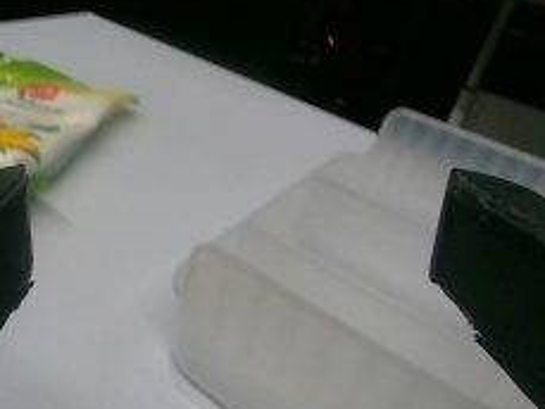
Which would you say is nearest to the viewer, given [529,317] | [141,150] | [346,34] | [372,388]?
[529,317]

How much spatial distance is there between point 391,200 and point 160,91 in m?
0.282

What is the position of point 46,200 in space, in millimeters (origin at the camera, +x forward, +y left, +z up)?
(346, 159, 2)

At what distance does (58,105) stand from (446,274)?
0.387 metres

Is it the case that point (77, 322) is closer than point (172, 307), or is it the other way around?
point (77, 322)

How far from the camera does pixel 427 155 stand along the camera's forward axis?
1.270 feet

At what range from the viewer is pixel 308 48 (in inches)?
80.18

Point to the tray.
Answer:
[341, 305]

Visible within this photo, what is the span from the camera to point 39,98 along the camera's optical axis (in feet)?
1.369

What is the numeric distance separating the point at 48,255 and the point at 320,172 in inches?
7.48

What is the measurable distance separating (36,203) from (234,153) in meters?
0.189

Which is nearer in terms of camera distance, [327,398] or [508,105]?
[327,398]

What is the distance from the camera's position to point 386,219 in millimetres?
325

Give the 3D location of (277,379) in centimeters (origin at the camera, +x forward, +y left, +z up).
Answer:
(21.4, -0.1, -6.9)

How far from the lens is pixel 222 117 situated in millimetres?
534

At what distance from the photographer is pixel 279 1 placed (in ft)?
5.549

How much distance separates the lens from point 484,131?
185.1cm

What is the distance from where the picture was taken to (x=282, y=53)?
182.1cm
